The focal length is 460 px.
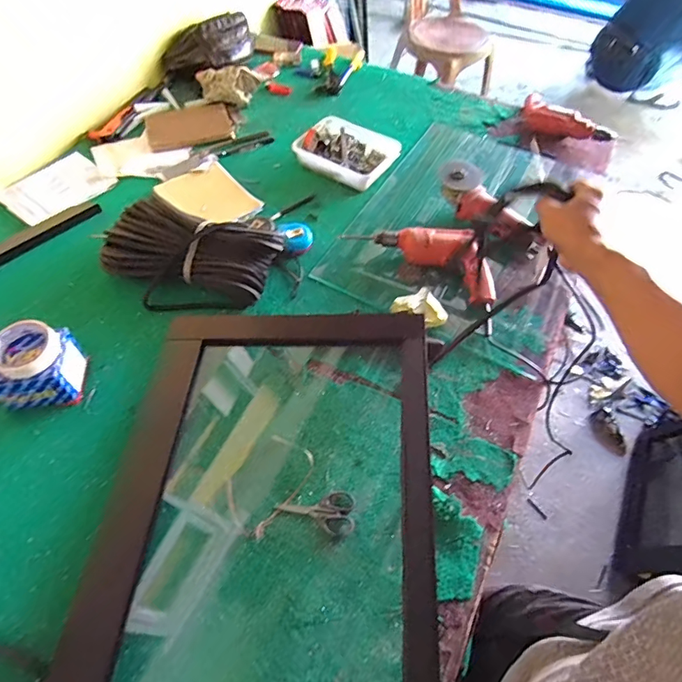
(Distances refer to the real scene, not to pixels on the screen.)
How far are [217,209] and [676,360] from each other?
87.6 centimetres

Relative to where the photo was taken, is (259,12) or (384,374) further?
(259,12)

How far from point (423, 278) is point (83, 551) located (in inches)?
29.35

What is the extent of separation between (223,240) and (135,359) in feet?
0.88

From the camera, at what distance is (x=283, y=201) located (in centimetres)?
107.9

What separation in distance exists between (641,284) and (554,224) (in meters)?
0.13

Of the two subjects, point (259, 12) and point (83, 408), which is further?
point (259, 12)

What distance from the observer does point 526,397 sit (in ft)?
2.66

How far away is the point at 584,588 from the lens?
1.21m

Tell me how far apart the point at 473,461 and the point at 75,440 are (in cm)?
62.6

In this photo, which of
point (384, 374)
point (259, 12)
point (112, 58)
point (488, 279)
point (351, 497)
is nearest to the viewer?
point (351, 497)

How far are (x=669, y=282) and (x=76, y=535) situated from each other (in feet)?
7.82

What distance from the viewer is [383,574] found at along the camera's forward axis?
0.63 meters

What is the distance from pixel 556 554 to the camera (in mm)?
1260

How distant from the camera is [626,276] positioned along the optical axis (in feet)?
1.60

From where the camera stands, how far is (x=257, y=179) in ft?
3.66

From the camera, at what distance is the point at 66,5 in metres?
1.09

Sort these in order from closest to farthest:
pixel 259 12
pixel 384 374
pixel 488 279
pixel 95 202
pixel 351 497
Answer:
pixel 351 497 < pixel 384 374 < pixel 488 279 < pixel 95 202 < pixel 259 12

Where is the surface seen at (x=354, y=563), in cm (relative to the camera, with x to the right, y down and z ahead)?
(1.9, 30.9, 64.3)

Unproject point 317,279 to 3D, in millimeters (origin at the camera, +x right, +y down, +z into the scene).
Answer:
(-47, -123, 935)

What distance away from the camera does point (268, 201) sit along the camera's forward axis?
1072 mm

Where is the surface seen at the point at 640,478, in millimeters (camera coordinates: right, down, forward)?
(919, 423, 1421)

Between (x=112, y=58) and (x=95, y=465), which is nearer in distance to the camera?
(x=95, y=465)
